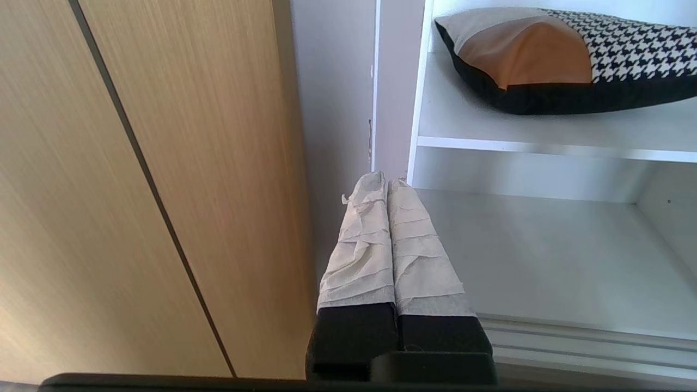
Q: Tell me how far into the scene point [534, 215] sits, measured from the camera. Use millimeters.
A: 1129 millimeters
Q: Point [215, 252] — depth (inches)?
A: 16.8 inches
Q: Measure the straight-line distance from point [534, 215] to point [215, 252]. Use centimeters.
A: 103.1 centimeters
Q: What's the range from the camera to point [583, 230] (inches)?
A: 42.3 inches
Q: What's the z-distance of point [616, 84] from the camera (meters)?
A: 0.566 meters
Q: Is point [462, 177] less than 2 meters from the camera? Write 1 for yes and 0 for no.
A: 1
